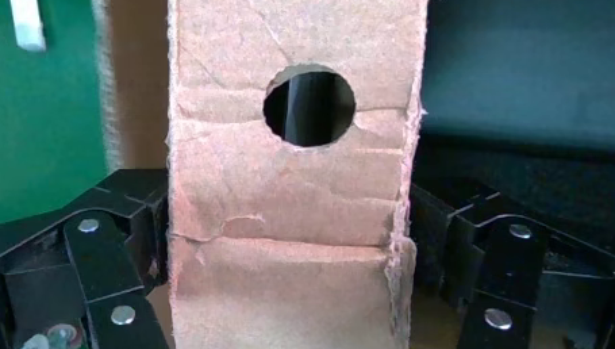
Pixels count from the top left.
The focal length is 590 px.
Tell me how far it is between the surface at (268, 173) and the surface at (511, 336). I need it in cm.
~5.7 cm
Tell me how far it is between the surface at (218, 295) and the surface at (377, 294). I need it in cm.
~3.6 cm
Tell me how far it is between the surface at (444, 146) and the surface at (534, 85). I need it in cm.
~6.6 cm
